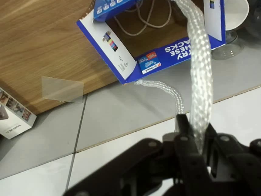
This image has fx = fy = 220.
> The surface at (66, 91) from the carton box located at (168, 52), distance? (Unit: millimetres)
~434 millimetres
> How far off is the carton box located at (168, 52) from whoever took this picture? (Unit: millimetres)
~500 millimetres
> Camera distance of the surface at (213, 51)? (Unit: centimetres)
~66.8 centimetres
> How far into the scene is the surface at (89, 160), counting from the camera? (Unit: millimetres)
~589 millimetres
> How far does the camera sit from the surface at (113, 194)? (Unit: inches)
~3.5 inches
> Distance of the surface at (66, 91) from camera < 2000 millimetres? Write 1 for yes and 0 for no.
1
